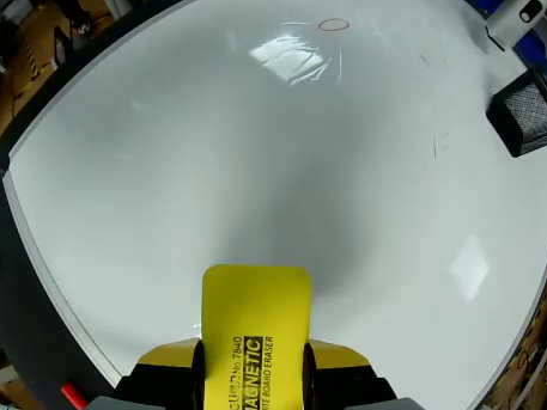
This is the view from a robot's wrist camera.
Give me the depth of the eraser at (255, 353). 0.090 m
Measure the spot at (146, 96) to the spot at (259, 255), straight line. 0.167 m
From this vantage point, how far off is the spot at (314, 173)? 0.182 m
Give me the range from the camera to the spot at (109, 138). 0.178 m
